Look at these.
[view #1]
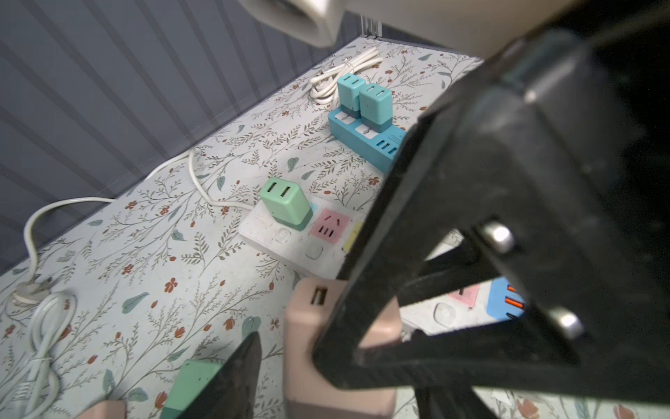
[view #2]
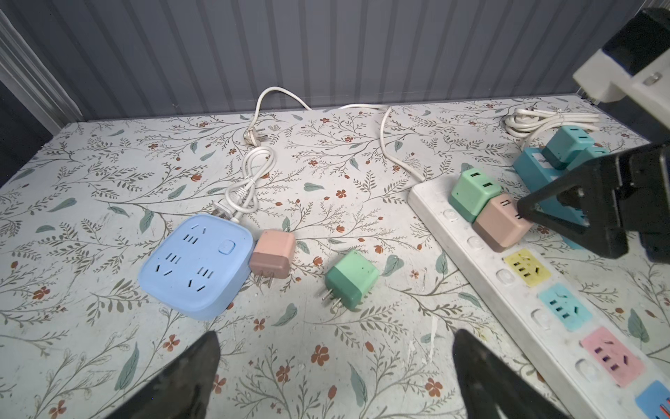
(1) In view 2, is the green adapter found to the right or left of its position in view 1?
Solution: Right
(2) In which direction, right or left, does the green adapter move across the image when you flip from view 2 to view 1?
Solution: Left
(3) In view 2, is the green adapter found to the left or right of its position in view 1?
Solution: Right
